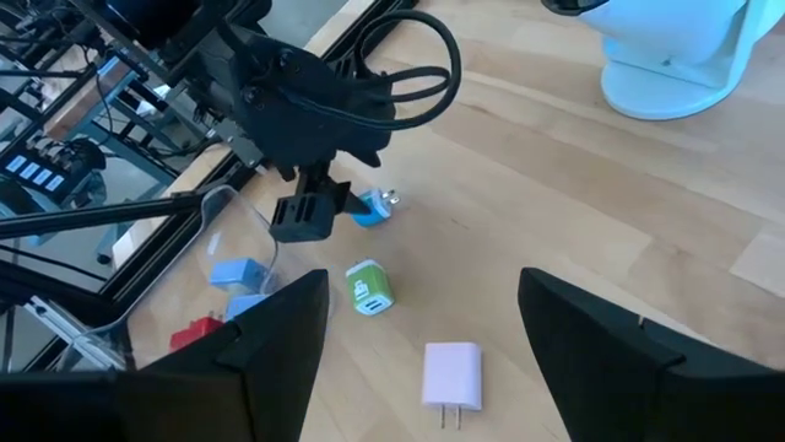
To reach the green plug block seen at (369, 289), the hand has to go left.
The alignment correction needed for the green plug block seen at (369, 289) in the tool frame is 3 cm left and 13 cm down.
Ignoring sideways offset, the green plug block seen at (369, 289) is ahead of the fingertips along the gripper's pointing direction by 22 cm.
